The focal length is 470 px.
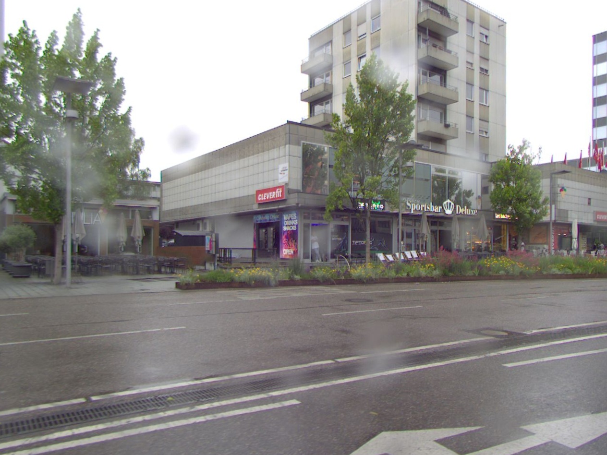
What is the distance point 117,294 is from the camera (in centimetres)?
1179

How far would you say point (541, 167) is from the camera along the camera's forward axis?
3912 centimetres

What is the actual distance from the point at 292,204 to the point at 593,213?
100 feet

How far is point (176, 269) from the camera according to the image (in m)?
14.5

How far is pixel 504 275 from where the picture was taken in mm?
20236

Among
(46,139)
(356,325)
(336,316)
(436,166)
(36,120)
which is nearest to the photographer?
(356,325)

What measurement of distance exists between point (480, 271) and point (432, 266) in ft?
8.03

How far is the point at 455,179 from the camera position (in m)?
39.7

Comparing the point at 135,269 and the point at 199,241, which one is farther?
the point at 199,241

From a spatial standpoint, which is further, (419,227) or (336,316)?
(419,227)

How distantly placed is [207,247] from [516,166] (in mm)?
22719

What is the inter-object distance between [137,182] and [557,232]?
56.5 meters

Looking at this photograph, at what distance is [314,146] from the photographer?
3099 cm

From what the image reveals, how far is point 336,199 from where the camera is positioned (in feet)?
79.0

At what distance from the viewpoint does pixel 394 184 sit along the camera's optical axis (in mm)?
27011

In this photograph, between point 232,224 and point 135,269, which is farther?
point 232,224

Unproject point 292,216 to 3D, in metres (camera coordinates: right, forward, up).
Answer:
(-0.67, 27.72, 0.59)

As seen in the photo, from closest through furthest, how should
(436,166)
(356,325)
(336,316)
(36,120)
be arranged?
(356,325), (336,316), (36,120), (436,166)

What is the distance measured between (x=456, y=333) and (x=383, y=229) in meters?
24.6

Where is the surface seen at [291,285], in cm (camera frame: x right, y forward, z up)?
(-38, 1482, -175)

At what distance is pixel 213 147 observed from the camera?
113 ft

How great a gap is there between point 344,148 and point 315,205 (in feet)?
14.8

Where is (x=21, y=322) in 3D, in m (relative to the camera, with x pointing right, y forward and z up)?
(-4.82, 7.99, -1.56)
